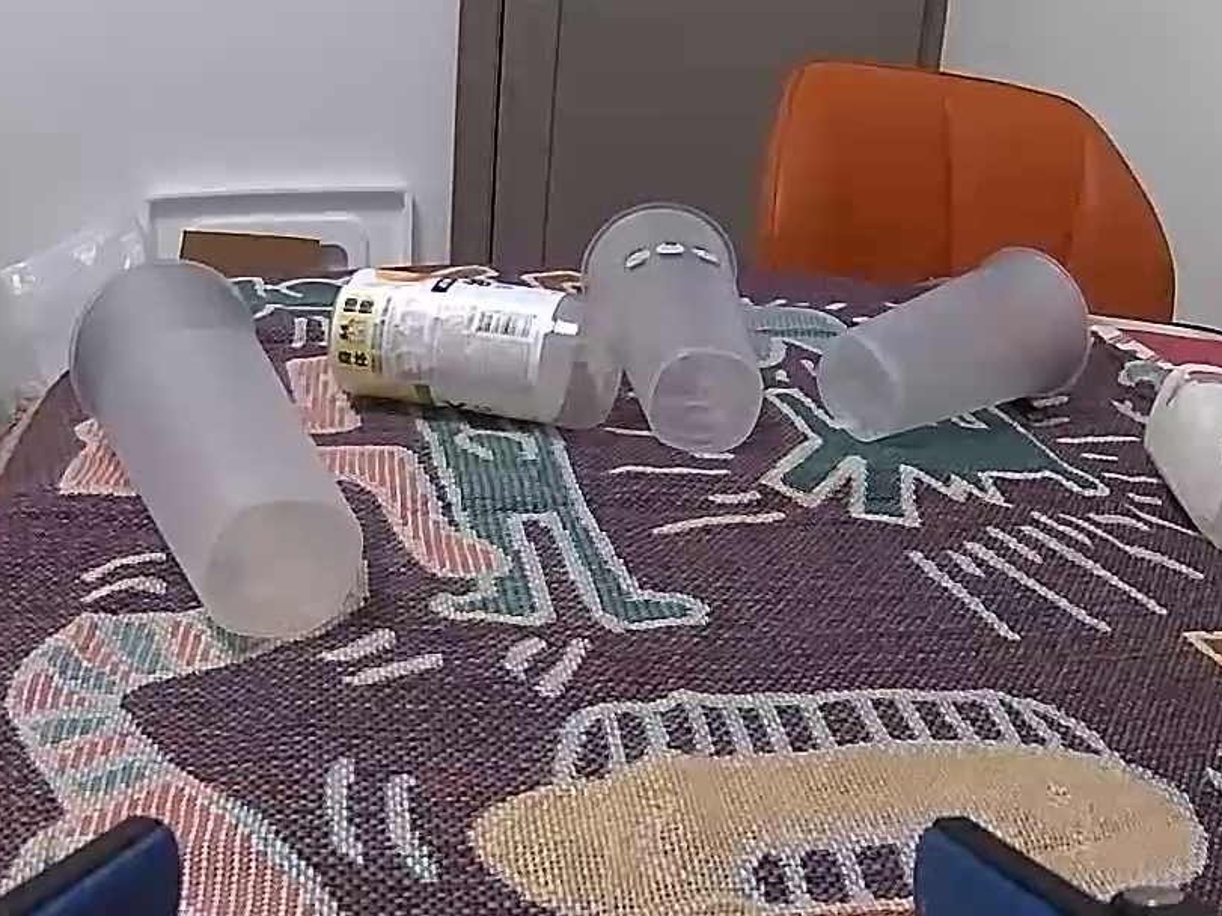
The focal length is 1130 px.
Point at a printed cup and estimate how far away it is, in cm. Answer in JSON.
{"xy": [467, 347], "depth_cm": 48.3}
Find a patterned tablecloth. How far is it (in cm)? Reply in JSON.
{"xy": [716, 610], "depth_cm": 39.2}
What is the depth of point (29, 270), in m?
1.585
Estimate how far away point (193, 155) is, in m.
1.733
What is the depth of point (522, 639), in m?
0.367
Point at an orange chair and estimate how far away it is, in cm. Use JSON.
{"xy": [965, 196], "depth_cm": 102.3}
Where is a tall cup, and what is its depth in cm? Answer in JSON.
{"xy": [211, 445], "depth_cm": 35.5}
